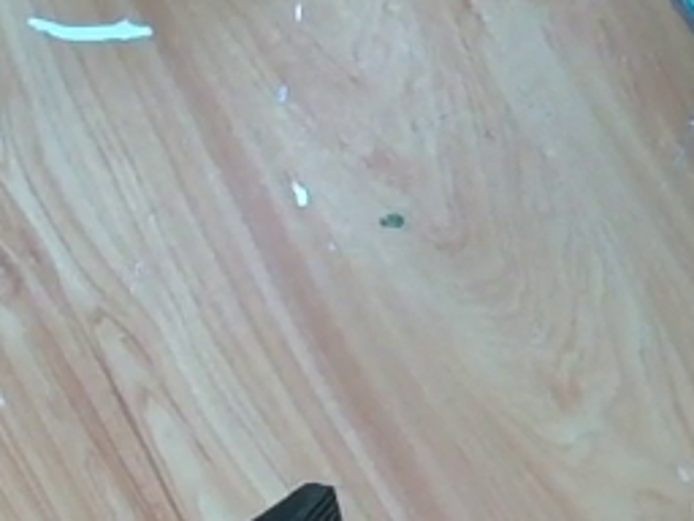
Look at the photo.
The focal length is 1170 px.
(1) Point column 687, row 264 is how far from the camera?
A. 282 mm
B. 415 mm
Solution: A
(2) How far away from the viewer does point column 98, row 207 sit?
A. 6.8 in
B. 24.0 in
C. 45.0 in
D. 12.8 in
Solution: D
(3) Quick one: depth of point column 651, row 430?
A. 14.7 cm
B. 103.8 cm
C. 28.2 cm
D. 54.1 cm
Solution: C
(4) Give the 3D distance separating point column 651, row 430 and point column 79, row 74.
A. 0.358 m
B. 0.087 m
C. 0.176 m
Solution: C
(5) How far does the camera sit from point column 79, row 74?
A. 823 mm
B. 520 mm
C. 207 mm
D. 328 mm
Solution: D
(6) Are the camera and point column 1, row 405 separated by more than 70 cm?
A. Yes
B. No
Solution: B
